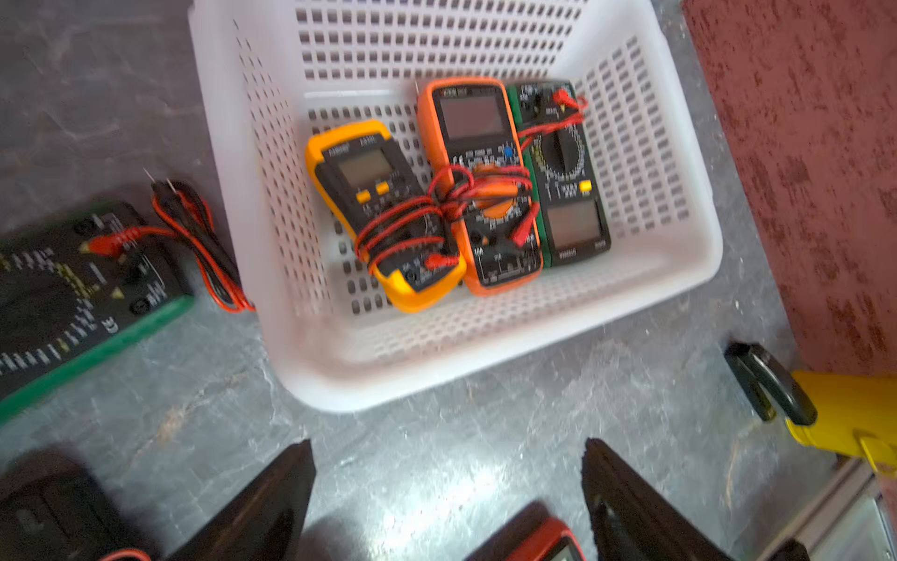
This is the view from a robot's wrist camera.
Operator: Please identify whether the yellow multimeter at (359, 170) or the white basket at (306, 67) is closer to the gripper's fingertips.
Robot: The yellow multimeter.
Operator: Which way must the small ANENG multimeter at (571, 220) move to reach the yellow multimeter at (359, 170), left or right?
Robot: Left.
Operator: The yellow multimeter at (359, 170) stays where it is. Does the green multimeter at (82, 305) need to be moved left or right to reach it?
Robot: Right.
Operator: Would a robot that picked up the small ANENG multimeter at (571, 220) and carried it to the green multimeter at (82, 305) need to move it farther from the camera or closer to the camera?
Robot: Closer.
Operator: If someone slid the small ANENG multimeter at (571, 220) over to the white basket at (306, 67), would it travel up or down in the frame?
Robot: Up.
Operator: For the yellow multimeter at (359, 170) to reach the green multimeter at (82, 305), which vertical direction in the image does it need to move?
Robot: Down.
